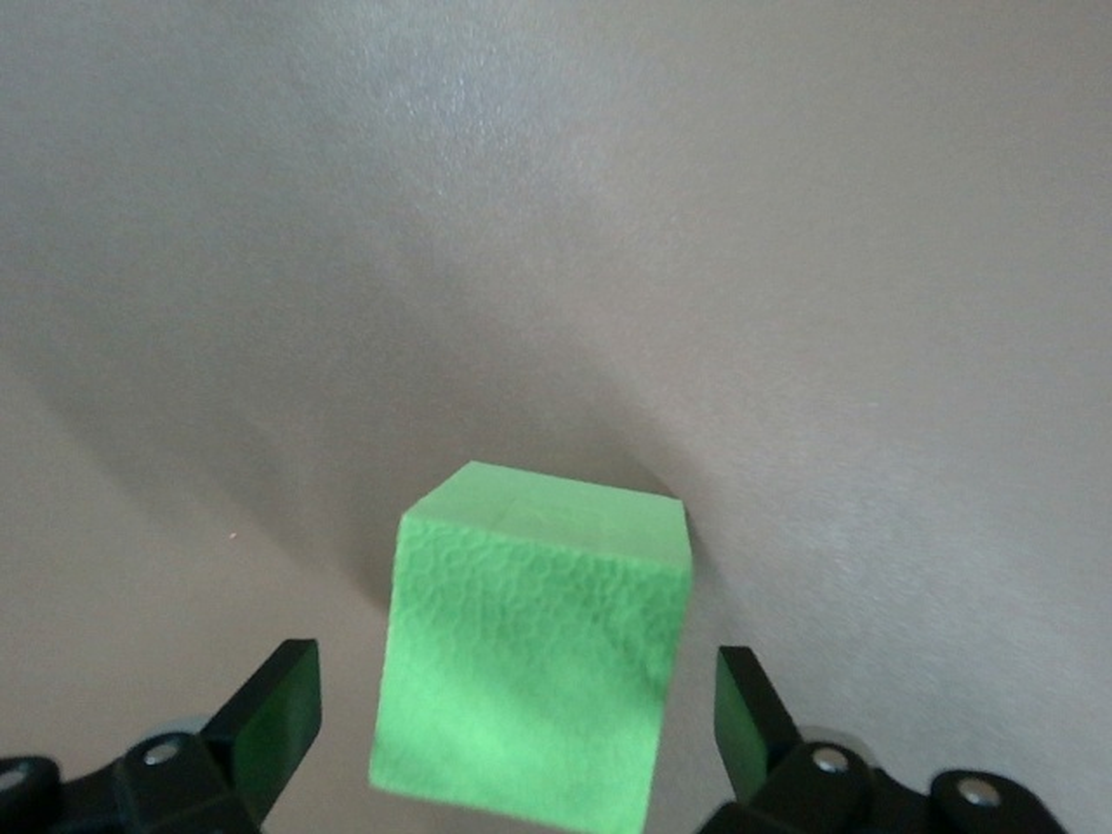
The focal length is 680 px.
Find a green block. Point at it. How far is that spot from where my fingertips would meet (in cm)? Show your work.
Where the fingertips would meet: pixel (519, 679), depth ≈ 16.4 cm
Green block: pixel (542, 586), depth ≈ 13.3 cm
Forward = object depth − fingertip depth = 13.3 − 16.4 = -3.1 cm
Right of the fingertips ≈ 0.7 cm
Down from the fingertips ≈ -3.0 cm
Straight-line distance = √(forward² + right² + down²) = √((-3.1)² + 0.7² + (-3.0)²) = 4.4 cm
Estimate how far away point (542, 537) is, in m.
0.136
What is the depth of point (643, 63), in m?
0.176
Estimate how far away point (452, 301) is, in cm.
18.7
